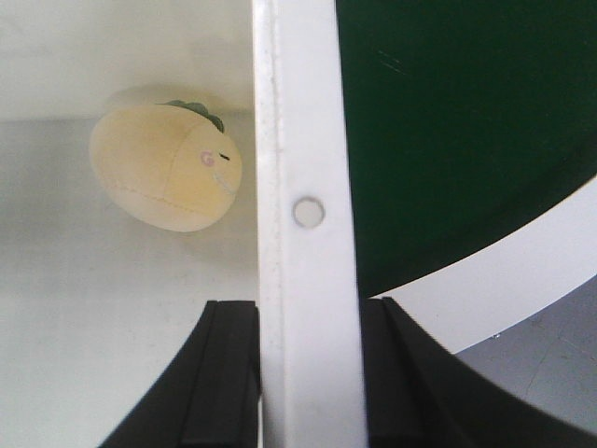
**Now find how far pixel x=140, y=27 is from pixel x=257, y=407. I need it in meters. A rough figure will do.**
Approximately 0.23 m

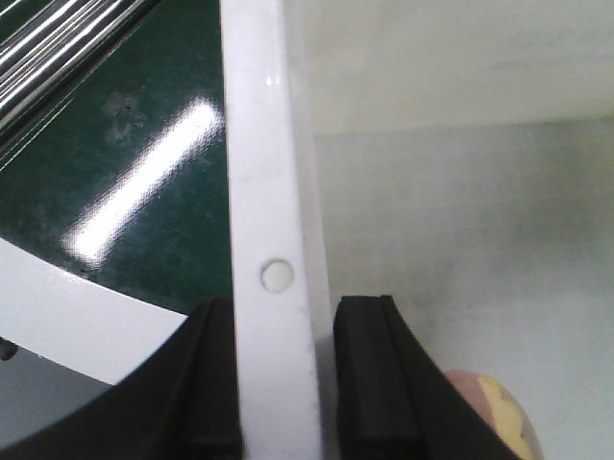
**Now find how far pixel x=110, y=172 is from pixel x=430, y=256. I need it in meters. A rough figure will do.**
Approximately 0.27 m

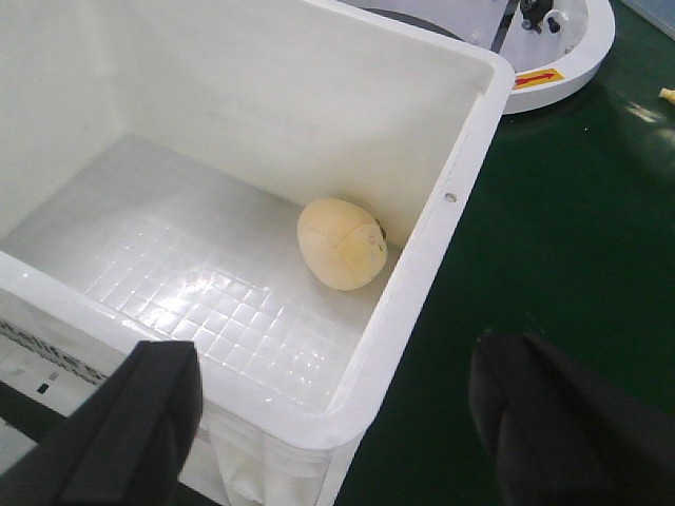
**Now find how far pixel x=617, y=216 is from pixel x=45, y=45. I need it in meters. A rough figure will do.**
Approximately 0.54 m

